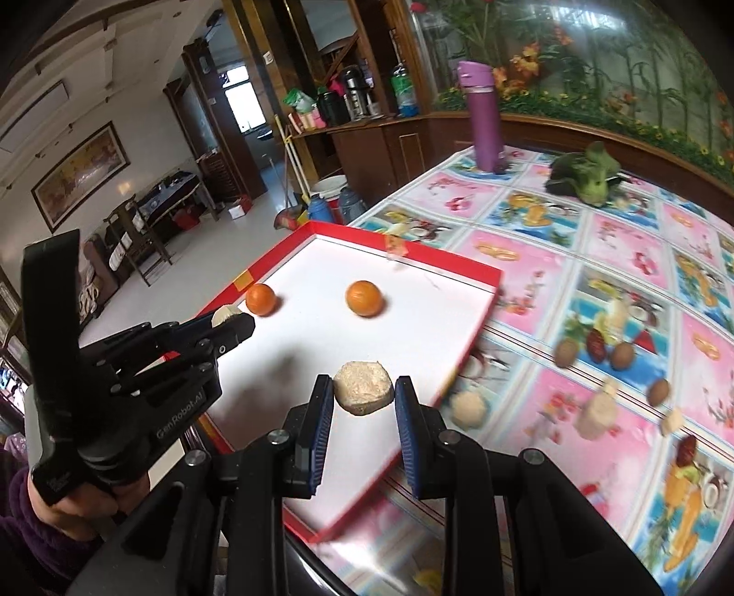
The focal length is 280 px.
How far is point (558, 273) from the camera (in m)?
0.240
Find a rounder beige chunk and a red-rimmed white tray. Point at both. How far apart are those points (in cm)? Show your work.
Rounder beige chunk: at (363, 385), depth ≈ 11.5 cm
Red-rimmed white tray: at (439, 296), depth ≈ 25.7 cm
Difference in the image plane ≈ 8.3 cm
Depth difference = 25.7 - 11.5 = 14.2 cm
Distance = √(difference in the image plane² + depth difference²) = √(8.3² + 14.2²) = 16.4 cm
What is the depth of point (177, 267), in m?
2.473
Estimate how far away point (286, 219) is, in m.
2.176
